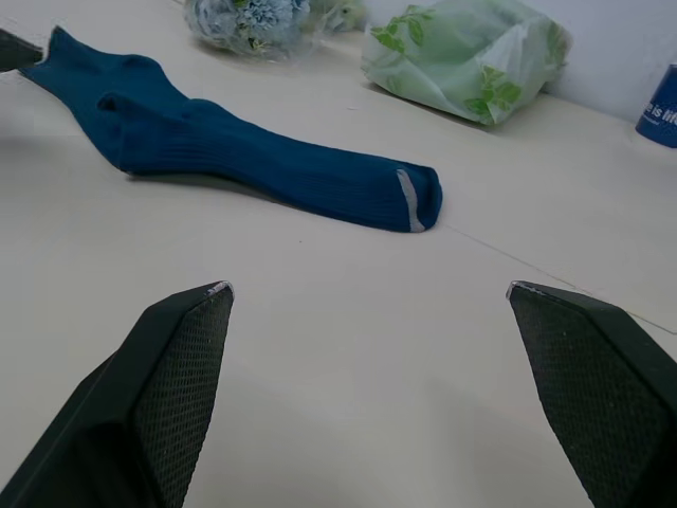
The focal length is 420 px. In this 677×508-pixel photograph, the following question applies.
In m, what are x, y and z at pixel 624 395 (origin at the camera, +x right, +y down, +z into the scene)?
(0.044, 0.022, 0.063)

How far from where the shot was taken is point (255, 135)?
26.7 cm

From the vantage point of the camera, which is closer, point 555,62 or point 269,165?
point 269,165

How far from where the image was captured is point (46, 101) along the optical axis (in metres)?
0.271

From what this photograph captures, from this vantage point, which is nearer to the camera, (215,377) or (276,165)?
(215,377)

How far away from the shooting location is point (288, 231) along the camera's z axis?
21.2 centimetres

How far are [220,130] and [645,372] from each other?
0.241 metres

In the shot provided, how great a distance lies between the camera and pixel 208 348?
84 millimetres

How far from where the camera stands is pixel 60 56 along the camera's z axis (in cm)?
31.6

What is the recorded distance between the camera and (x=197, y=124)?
247 mm

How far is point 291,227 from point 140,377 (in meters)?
0.157

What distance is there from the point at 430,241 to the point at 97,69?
0.285m

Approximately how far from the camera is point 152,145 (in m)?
0.228

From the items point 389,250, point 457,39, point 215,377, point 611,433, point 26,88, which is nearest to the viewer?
point 611,433

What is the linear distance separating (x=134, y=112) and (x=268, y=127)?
3.63 inches

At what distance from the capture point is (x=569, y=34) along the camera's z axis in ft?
1.490

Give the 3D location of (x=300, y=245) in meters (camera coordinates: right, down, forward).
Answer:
(-0.019, -0.004, 0.205)

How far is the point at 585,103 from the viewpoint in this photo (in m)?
0.522

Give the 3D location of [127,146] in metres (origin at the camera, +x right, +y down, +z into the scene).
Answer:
(-0.114, -0.057, 0.222)

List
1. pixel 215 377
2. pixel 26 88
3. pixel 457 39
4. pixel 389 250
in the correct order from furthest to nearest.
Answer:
pixel 457 39 > pixel 26 88 > pixel 389 250 > pixel 215 377

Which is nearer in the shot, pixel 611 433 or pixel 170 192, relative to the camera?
pixel 611 433

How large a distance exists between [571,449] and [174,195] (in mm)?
202

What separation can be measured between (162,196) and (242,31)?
25.6 cm
